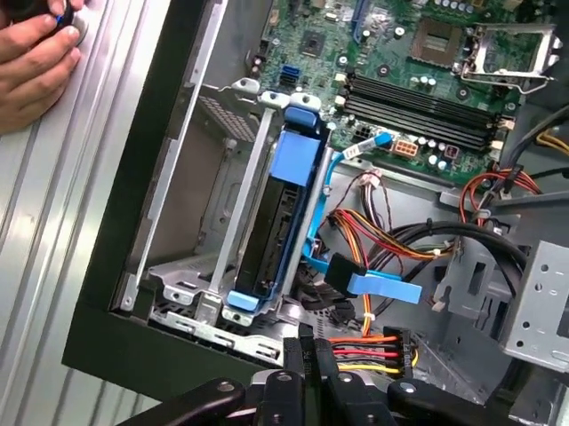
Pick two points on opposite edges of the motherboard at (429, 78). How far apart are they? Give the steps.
Physical size ≈ 24.2 cm
Endpoints: (263, 38), (519, 100)
Size in the image = √((519 − 263)² + (100 − 38)²) = 263 px
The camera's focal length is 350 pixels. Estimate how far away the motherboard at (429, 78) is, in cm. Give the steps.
Depth = focal length × physical size / size in the image = 350 × 24.2 / 263 = 32.2 cm
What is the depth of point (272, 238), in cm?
19.6
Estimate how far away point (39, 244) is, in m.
0.371
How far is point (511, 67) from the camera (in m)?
0.316
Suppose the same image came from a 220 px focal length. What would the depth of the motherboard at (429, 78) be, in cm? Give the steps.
Depth = focal length × physical size / size in the image = 220 × 24.2 / 263 = 20.2 cm
